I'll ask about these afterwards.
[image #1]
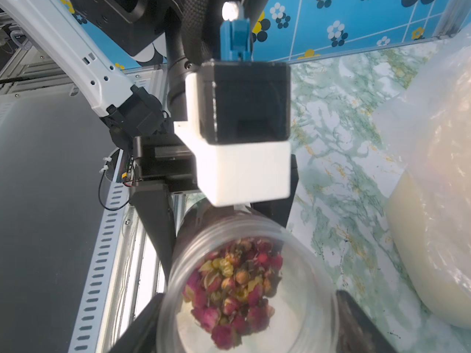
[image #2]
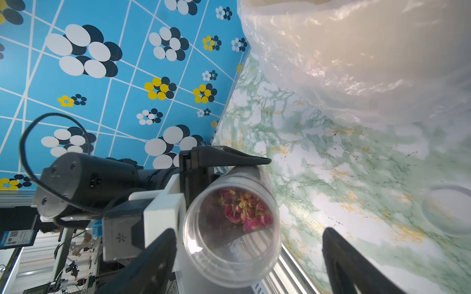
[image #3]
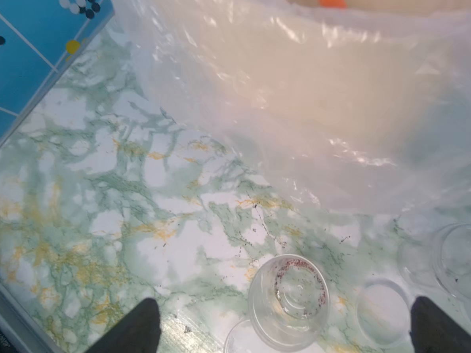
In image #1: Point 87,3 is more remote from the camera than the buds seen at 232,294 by 2.1 inches.
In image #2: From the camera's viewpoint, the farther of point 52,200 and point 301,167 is point 301,167.
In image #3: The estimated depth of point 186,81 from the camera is 5.8 inches.
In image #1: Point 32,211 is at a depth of 18.6 inches.
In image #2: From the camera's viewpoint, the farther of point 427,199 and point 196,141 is point 196,141.
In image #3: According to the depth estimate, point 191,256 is 13.9 inches from the camera.
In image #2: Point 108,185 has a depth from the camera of 6.8 inches.
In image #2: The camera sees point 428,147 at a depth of 9.6 inches.
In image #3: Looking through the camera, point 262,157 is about 5.6 inches away.
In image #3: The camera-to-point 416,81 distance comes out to 3.2 inches.
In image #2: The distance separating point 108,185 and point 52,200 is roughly 1.6 inches.
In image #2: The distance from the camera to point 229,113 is 24.3 inches.
